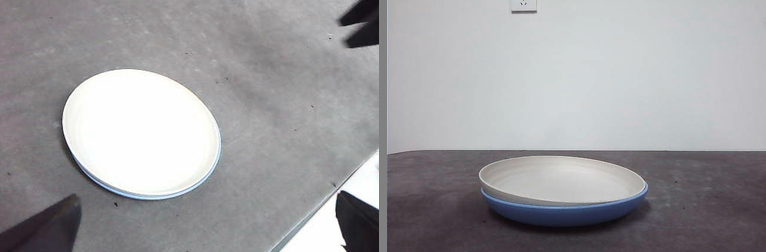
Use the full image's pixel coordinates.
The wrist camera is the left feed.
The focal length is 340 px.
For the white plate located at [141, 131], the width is 21 cm.
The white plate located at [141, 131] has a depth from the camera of 47 cm.
